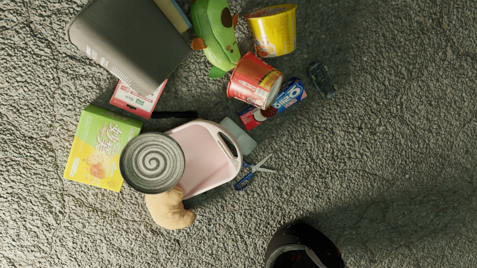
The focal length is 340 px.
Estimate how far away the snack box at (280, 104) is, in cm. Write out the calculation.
Edges: (241, 121), (302, 85)
Physical span ≈ 21.0 cm
Span in the image = √((302 − 241)² + (121 − 85)²) = 71 px
Depth = focal length × physical span ÷ span in the image = 340 × 21.0 ÷ 71 = 100.6 cm
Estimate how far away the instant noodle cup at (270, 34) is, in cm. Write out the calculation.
Edges: (270, 6), (270, 57)
Physical span ≈ 13.6 cm
Span in the image = 57 − 6 = 51 px
Depth = focal length × physical span ÷ span in the image = 340 × 13.6 ÷ 51 = 90.7 cm
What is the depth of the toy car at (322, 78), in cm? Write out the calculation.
Edges: (312, 63), (332, 95)
Physical span ≈ 11.3 cm
Span in the image = √((332 − 312)² + (95 − 63)²) = 38 px
Depth = focal length × physical span ÷ span in the image = 340 × 11.3 ÷ 38 = 101.1 cm
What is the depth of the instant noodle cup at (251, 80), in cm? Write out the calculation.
Edges: (252, 52), (229, 97)
Physical span ≈ 13.7 cm
Span in the image = √((252 − 229)² + (97 − 52)²) = 51 px
Depth = focal length × physical span ÷ span in the image = 340 × 13.7 ÷ 51 = 91.3 cm
